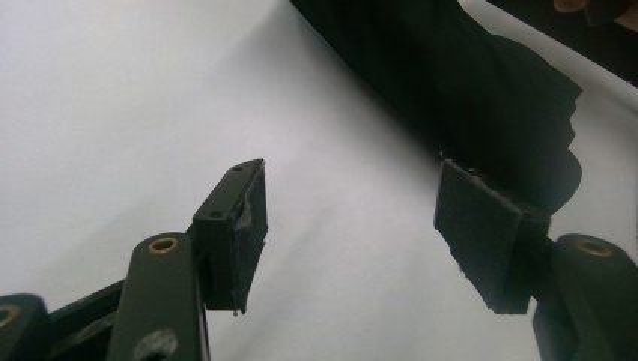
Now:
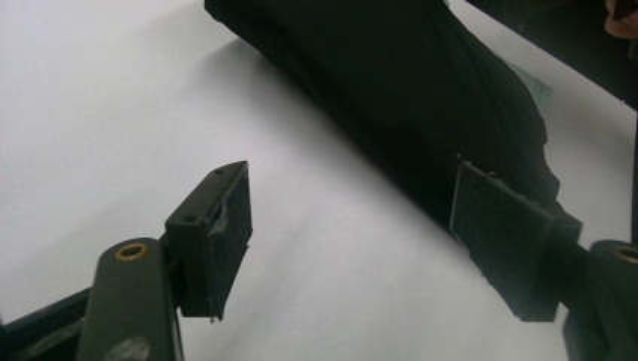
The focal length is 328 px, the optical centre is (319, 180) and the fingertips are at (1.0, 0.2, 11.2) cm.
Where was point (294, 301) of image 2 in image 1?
[306, 296]
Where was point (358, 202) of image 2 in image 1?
[371, 194]
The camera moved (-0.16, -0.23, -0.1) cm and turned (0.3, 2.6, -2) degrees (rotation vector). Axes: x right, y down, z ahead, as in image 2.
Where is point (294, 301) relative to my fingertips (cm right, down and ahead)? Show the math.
In image 1: (306, 296)
Lens distortion: small
Without the rotation = (306, 296) rotated by (-0.3, -2.6, 2) degrees = (287, 298)
Shift in x = 287 − 294 = -7 px, too small to triangulate
Estimated depth ≈ 15.8 cm
Right of the camera = (x − centre x) × depth / focal length = (294 − 319) × 15.8 / 328 = -1.2 cm
Down from the camera = (y − centre y) × depth / focal length = (301 − 180) × 15.8 / 328 = 5.8 cm
Offset = (right, down, depth) − fingertips = (-1.2, 5.8, 15.8) − (1.0, 0.2, 11.2) = (-2.2, 5.6, 4.6) cm
Is that point where the fingertips would close? no
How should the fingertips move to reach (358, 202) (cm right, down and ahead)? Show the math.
In image 1: (371, 194)
Lens distortion: small
Without the rotation = (371, 194) rotated by (-0.3, -2.6, 2) degrees = (355, 197)
Shift in y = 197 − 202 = -5 px, too small to triangulate
Estimated depth ≈ 19.6 cm
Right of the camera = (x − centre x) × depth / focal length = (358 − 319) × 19.6 / 328 = 2.3 cm
Down from the camera = (y − centre y) × depth / focal length = (202 − 180) × 19.6 / 328 = 1.3 cm
Offset = (right, down, depth) − fingertips = (2.3, 1.3, 19.6) − (1.0, 0.2, 11.2) = (1.3, 1.1, 8.4) cm
Is that point where the fingertips would close? no
